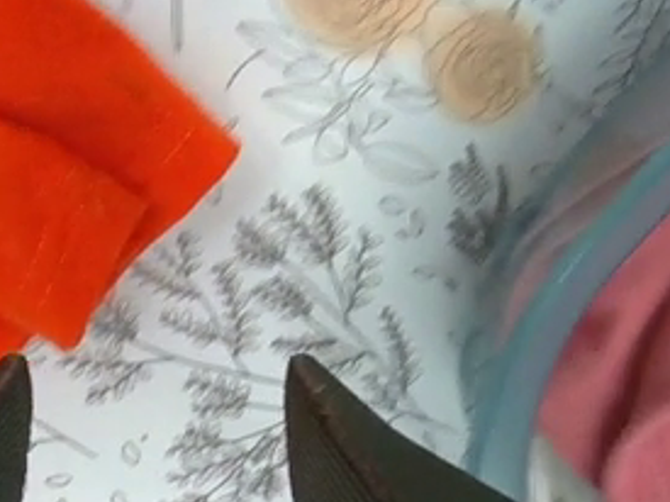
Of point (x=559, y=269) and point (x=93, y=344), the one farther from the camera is point (x=93, y=344).
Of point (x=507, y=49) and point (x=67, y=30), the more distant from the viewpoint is point (x=507, y=49).
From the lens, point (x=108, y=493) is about 25.4 cm away.
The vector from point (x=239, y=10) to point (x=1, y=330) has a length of 9.5 cm.
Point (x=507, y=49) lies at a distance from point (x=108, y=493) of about 15.5 cm.
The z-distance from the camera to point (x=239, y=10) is 22.2 cm.
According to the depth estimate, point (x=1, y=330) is 22.2 cm from the camera.
